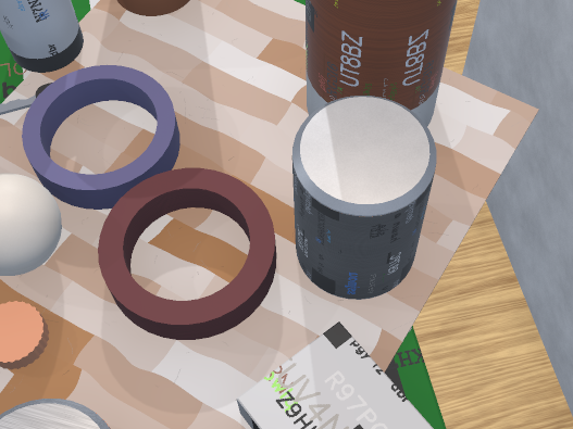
Input: Could you estimate how far the spot at pixel (372, 421) is from the camera? I need it in inches. Use a full sentence.
Output: The spot at pixel (372, 421) sits 17.4 inches from the camera.
Input: is the ball located at (7, 224) closer than 30 inches to the camera
True or false?
Output: true
Input: between the spot at pixel (536, 241) and the box located at (340, 424) which is further from camera
Use a full sentence.
Output: Comparing the box located at (340, 424) and the spot at pixel (536, 241), the more distant object is the spot at pixel (536, 241).
